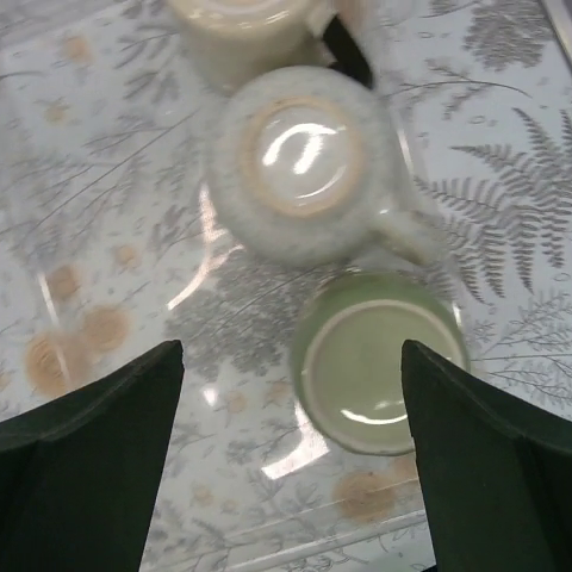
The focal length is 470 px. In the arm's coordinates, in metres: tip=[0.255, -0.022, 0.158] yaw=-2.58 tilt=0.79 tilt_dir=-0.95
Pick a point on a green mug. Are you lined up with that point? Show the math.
Green mug: at (350, 333)
Where the gripper would land if lowered straight down: (300, 320)
Error right in the picture ≈ 0.023 m
Error up in the picture ≈ -0.004 m
Picture right, in the arm's axes = (cos(yaw), sin(yaw)) = (cos(-2.58), sin(-2.58)) = (-0.846, -0.533)
Picture up, in the arm's axes = (-sin(yaw), cos(yaw)) = (0.533, -0.846)
Move = error right · picture right + error up · picture up = 0.023 · (-0.846, -0.533) + (-0.004) · (0.533, -0.846) = (-0.022, -0.009) m
Goal = tip + move = (0.255, -0.022) + (-0.022, -0.009) = (0.233, -0.031) m
Length of the move = √((-0.022)² + (-0.009)²) = 0.024 m
Lined up (within 0.02 m)? 0.024 ≥ 0.02, so no
